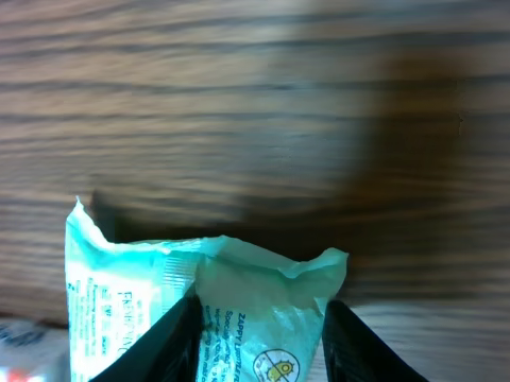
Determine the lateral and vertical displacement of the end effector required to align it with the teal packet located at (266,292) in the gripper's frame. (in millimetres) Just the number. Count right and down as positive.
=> 1, -11
